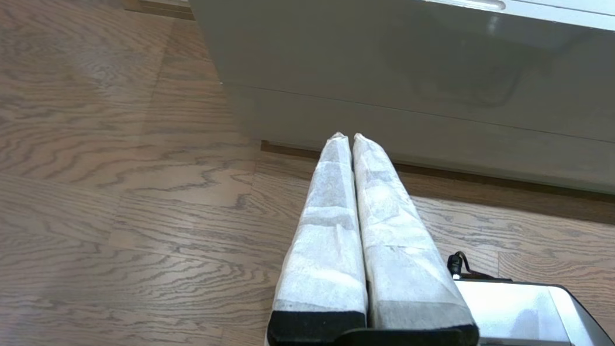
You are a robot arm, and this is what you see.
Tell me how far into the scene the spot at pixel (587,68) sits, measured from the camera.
~43.7 cm
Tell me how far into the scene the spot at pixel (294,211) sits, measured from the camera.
~94.2 cm
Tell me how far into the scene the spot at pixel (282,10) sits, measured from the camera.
~42.7 cm
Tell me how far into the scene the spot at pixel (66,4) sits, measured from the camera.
~110.4 cm
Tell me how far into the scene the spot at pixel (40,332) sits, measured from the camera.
~88.7 cm
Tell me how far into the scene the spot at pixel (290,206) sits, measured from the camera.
~94.6 cm
